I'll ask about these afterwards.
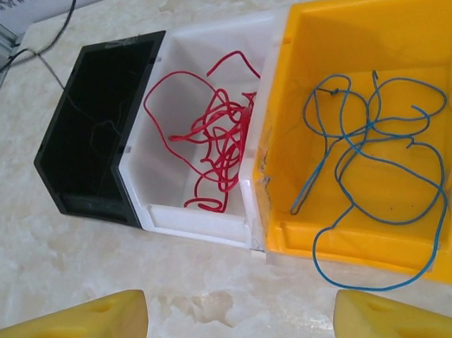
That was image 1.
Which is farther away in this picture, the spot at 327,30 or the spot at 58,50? The spot at 58,50
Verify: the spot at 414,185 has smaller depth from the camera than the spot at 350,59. Yes
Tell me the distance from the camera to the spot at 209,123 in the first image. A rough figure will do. 30 centimetres
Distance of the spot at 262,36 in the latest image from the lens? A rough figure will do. 28 centimetres
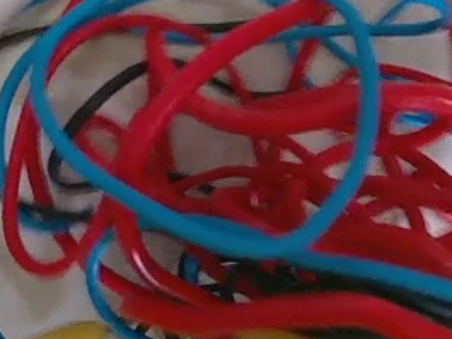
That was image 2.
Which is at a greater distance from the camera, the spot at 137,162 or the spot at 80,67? The spot at 80,67
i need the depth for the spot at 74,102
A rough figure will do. 11 centimetres
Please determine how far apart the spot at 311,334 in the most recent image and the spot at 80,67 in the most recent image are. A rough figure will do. 6 centimetres
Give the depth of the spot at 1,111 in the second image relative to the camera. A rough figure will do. 10 centimetres
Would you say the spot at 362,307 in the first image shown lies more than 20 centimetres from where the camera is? No
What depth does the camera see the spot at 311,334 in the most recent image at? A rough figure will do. 9 centimetres
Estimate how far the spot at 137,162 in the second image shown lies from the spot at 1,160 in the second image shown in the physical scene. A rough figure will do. 4 centimetres
